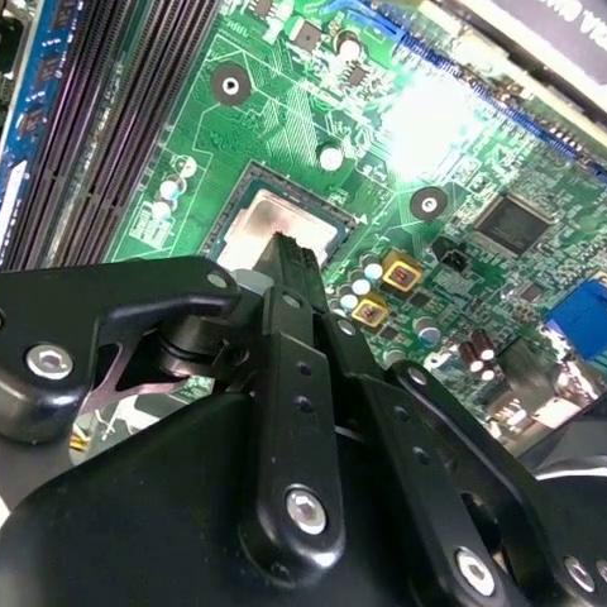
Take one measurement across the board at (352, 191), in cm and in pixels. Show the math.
True size ≈ 15.3 cm
Opposite edges: (179, 109), (565, 293)
Size in pixels = √((565 - 179)² + (293 - 109)²) = 428 px
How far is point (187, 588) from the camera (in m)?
0.055
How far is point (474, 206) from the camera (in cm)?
16.8
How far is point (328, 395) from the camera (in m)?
0.089
